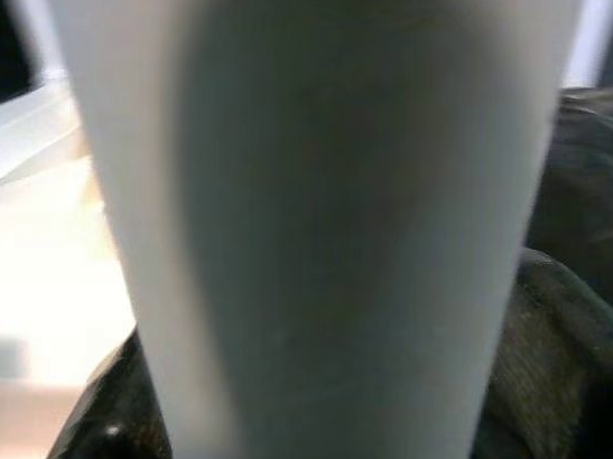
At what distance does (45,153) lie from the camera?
372 mm

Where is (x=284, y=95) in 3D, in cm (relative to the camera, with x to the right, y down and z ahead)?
(-0.2, -1.3, 4.5)

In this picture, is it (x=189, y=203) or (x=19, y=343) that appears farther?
(x=19, y=343)

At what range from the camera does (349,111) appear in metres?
0.05

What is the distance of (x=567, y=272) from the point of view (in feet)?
0.23

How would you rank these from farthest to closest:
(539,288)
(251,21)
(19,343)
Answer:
(19,343) > (539,288) > (251,21)

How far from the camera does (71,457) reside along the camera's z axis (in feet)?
0.18

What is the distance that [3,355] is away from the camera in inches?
7.32

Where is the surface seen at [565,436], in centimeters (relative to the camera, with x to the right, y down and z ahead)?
(3.3, 2.7, 5.9)

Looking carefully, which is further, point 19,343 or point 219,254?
point 19,343

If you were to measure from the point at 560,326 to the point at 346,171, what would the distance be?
0.04m

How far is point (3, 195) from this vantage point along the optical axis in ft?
1.02

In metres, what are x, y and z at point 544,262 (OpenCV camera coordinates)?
(0.037, 0.005, 0.070)

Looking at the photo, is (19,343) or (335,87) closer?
(335,87)

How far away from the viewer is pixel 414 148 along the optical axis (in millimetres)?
51

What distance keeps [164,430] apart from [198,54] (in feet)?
0.16

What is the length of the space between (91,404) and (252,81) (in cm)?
4.8

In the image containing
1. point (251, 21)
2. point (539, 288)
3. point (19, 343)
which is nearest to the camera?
point (251, 21)

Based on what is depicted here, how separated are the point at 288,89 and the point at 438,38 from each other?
0.059 ft

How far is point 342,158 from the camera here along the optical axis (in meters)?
0.05

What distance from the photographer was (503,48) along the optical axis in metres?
0.07
